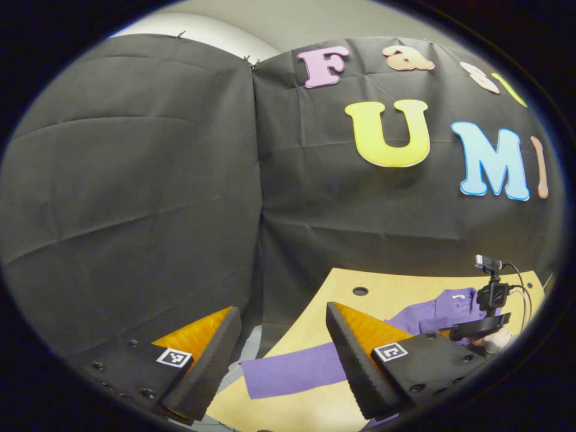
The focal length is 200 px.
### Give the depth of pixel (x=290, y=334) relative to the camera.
0.434 m

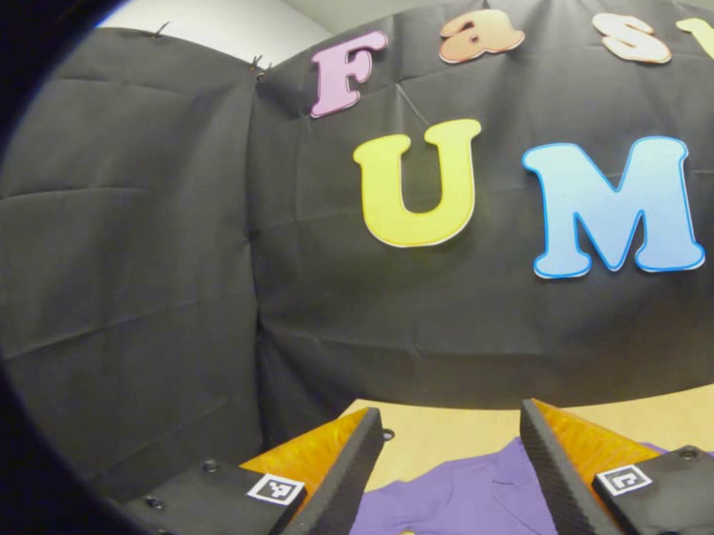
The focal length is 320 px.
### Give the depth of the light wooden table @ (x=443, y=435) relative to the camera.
0.600 m

